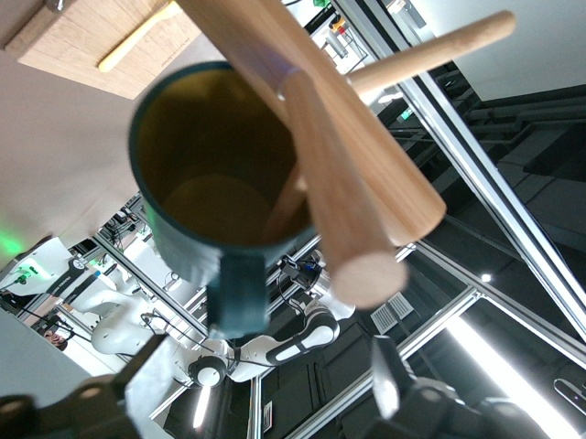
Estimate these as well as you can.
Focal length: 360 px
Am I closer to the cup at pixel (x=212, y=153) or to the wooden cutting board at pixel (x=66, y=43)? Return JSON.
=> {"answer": "cup"}
